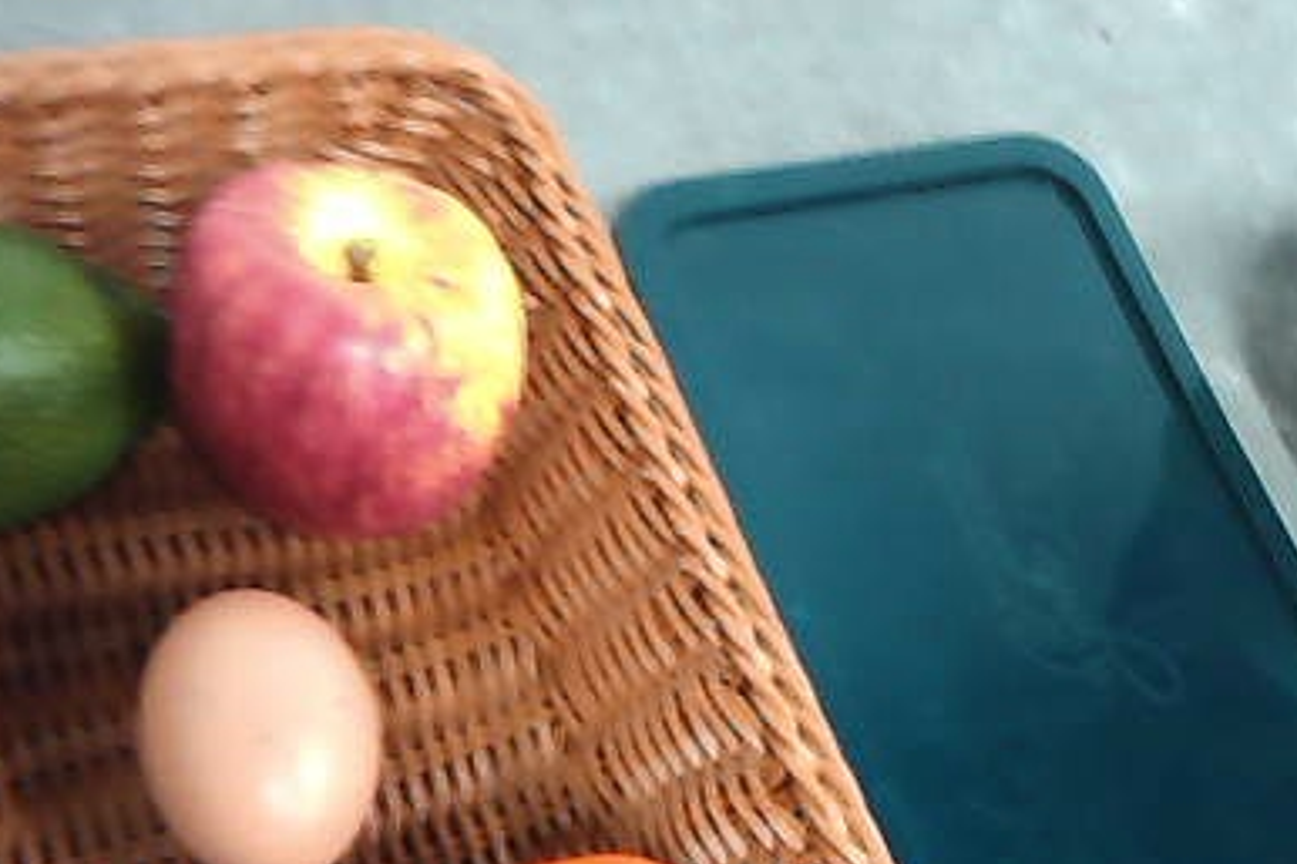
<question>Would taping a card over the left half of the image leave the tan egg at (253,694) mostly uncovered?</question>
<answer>No</answer>
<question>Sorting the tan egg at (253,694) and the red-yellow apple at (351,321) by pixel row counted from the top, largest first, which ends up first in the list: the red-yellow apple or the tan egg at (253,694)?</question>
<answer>The tan egg</answer>
